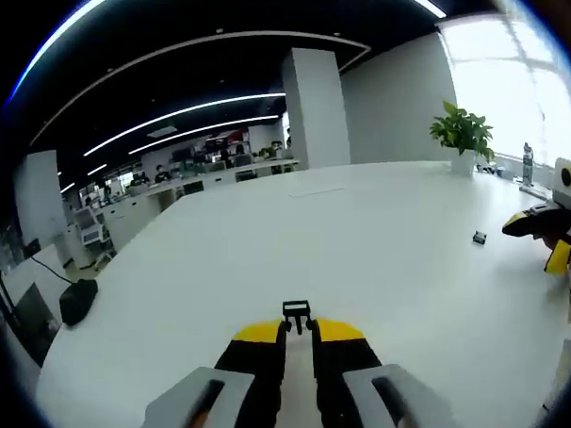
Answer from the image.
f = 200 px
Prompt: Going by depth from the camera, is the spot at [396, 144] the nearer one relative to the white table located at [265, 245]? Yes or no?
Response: No.

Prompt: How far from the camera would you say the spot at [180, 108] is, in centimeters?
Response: Approximately 373.3 cm.

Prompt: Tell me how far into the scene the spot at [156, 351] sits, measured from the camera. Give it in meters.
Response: Its depth is about 0.105 m.

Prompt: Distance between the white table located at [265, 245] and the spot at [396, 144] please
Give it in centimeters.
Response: 303.5 cm or so.

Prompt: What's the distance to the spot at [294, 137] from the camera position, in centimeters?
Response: Estimated at 300.0 cm.

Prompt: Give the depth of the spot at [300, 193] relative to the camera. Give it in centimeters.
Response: Roughly 53.4 cm.

